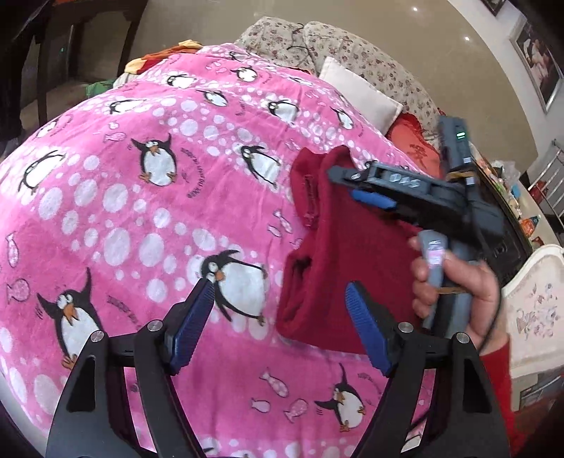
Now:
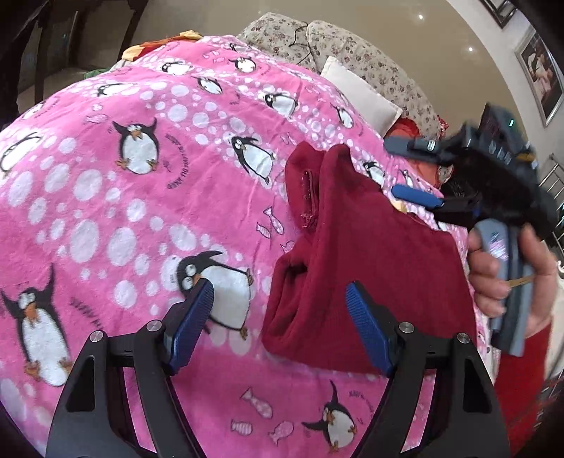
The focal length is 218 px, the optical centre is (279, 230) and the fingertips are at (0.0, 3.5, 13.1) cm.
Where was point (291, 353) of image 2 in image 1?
[302, 338]
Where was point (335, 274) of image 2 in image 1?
[339, 266]
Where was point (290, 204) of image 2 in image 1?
[296, 206]
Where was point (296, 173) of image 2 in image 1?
[299, 178]
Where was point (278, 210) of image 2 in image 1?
[286, 212]
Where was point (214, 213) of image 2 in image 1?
[230, 218]
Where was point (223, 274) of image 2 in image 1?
[240, 270]
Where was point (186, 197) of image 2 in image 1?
[205, 205]
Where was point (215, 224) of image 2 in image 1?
[231, 227]
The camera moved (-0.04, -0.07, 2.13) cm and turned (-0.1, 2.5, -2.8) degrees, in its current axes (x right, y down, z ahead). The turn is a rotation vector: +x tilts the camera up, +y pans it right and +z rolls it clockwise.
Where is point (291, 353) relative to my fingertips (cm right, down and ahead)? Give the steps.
In image 1: (302, 338)
Lens distortion: too large to triangulate
Estimated depth ≈ 11.5 cm
Right of the camera ≈ 0.7 cm
Down from the camera ≈ 7.3 cm
Offset = (right, down, depth) - fingertips = (0.7, 7.3, 11.5) - (0.0, 3.5, 13.1) = (0.7, 3.8, -1.6) cm
Is that point where the fingertips would close? no
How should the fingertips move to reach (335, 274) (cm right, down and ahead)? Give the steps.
In image 1: (339, 266)
Lens distortion: small
Corrected for the turn = (339, 266) rotated by (0.1, -2.5, 2.8) degrees = (327, 268)
Parallax in x = 327 - 335 = -8 px, too small to triangulate
Estimated depth ≈ 14.7 cm
Right of the camera ≈ 4.0 cm
Down from the camera ≈ 3.0 cm
Offset = (right, down, depth) - fingertips = (4.0, 3.0, 14.7) - (0.0, 3.5, 13.1) = (4.0, -0.5, 1.6) cm
Is that point where the fingertips would close? no
